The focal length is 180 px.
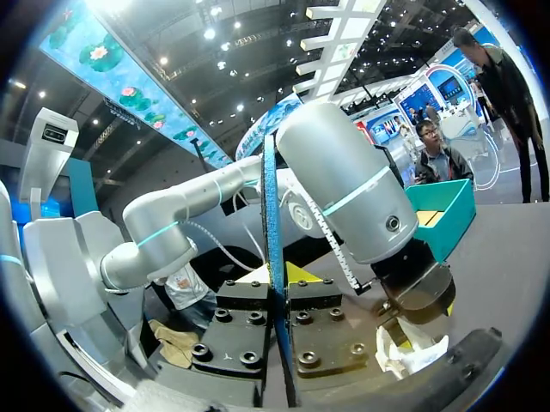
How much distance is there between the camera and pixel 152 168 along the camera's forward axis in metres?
5.765

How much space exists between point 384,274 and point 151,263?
41.3 cm

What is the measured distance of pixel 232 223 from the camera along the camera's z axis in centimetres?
264.1

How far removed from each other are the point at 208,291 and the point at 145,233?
145.1 centimetres

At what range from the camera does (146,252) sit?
0.295 meters

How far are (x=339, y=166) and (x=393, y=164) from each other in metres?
3.300

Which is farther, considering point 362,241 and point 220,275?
point 220,275

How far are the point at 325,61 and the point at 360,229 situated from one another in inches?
290.69

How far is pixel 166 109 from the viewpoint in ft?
14.234

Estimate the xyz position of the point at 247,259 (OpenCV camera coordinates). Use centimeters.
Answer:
(-46.4, 92.3, 258.1)

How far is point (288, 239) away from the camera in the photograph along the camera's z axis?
2.649m

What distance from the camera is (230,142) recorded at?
22.422 feet

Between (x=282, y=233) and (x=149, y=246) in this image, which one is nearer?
(x=149, y=246)

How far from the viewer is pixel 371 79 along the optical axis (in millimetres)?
6254

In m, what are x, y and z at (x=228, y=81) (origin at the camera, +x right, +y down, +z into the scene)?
(-1.630, -3.738, 4.817)

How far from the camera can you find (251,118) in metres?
6.655

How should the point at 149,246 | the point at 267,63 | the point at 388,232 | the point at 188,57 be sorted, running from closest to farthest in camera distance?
the point at 388,232
the point at 149,246
the point at 188,57
the point at 267,63

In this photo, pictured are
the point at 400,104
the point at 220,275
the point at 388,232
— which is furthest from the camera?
the point at 400,104

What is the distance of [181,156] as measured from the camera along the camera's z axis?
609.1 centimetres

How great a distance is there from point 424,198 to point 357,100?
806.5 cm

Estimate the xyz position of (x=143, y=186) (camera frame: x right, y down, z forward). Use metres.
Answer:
(-5.261, -0.427, 5.625)

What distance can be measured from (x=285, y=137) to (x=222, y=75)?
19.620ft

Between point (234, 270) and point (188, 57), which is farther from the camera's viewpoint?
point (188, 57)
